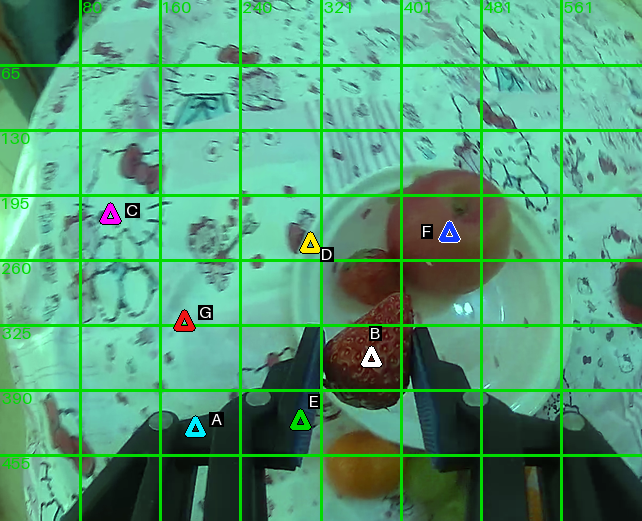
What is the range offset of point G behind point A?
roughly 12 centimeters

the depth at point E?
roughly 8 centimeters

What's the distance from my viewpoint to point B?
roughly 10 centimeters

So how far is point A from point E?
roughly 3 centimeters

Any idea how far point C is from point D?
roughly 15 centimeters

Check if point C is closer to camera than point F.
nope

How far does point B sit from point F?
roughly 10 centimeters

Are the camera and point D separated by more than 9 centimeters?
yep

